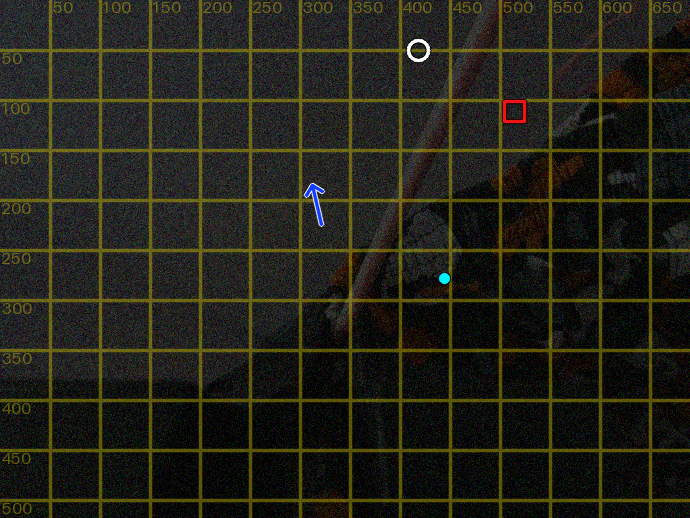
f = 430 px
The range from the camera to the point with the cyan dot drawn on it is 13.3 cm.
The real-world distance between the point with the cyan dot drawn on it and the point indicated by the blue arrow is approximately 54.2 cm.
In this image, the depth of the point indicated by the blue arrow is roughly 65.4 cm.
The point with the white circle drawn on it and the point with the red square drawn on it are 16.7 cm apart.
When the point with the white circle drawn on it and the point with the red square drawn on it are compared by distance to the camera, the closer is the point with the white circle drawn on it.
